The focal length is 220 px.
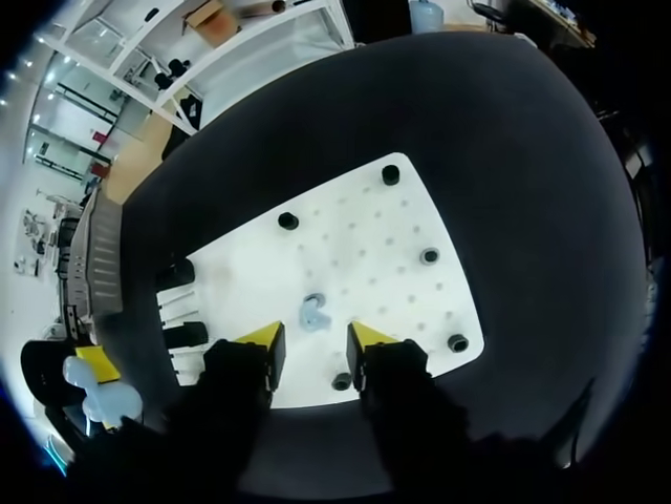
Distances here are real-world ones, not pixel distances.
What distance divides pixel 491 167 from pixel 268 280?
20.0 cm

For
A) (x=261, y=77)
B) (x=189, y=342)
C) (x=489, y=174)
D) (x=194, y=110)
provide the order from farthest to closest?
(x=194, y=110) > (x=261, y=77) > (x=189, y=342) > (x=489, y=174)

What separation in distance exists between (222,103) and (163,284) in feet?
5.09

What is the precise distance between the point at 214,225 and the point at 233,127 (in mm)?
124

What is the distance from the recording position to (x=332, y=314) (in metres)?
0.15

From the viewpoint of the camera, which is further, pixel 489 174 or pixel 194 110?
pixel 194 110

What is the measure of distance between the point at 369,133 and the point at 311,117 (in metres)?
0.06

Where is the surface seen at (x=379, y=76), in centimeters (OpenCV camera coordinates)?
(5.9, -17.7, 17.8)

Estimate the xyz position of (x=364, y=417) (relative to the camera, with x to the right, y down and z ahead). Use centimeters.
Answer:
(3.1, 13.0, 12.7)

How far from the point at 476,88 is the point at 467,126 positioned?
0.217 ft

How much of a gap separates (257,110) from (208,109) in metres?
1.54

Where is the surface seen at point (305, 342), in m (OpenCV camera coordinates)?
(-0.012, 0.070, 0.148)

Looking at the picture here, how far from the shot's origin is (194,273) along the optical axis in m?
0.19

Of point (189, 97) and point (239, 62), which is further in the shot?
point (189, 97)

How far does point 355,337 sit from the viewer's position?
0.311ft

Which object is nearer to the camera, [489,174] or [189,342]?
[489,174]

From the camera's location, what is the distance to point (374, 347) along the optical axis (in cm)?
8.6

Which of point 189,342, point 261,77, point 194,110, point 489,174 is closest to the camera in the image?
point 489,174

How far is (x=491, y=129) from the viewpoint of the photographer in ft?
0.44

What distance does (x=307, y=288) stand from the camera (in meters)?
0.16

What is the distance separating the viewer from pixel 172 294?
20.0 cm

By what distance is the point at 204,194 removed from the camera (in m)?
0.21

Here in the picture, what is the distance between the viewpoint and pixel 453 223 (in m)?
0.14
